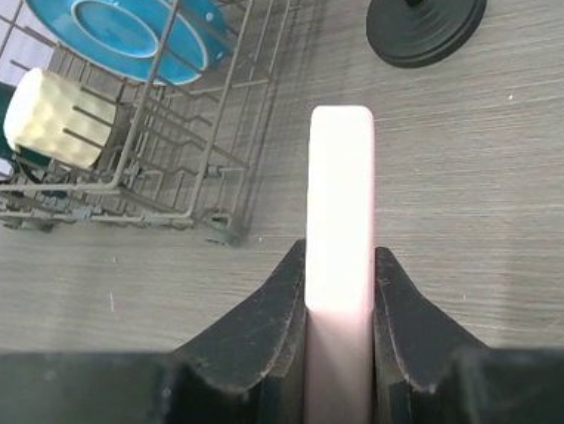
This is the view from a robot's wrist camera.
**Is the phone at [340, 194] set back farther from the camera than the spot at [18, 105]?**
No

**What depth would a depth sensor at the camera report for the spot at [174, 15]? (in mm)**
451 mm

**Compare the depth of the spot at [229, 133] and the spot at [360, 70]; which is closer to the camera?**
The spot at [360, 70]

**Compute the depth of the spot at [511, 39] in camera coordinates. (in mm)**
438 mm

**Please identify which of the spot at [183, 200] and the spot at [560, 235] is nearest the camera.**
The spot at [560, 235]

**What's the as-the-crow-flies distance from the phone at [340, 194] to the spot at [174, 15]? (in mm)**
389 mm

